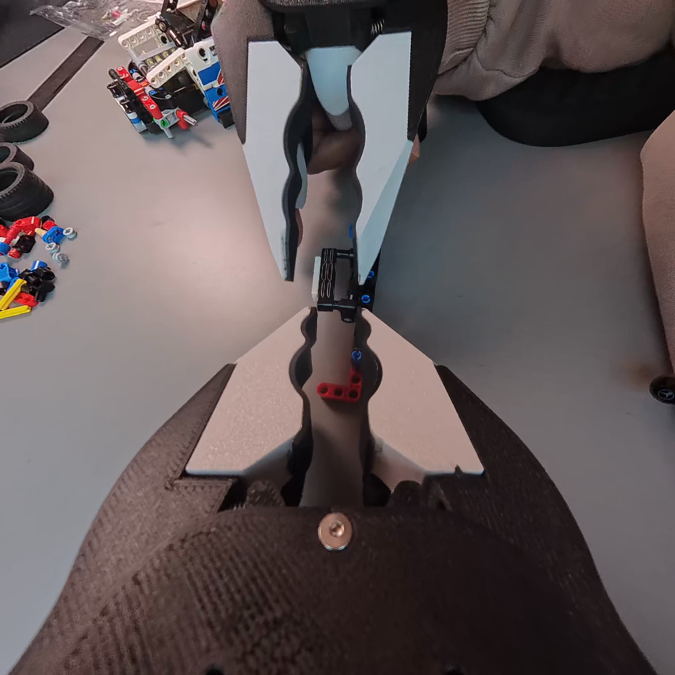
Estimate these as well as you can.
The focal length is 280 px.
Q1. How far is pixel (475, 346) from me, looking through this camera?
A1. 16.1 centimeters

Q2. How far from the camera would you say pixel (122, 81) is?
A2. 23.8 centimeters

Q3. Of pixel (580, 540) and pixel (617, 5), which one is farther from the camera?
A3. Pixel (617, 5)

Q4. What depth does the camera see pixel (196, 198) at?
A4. 22.7 centimeters

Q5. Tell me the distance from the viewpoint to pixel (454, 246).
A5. 18.9 centimeters

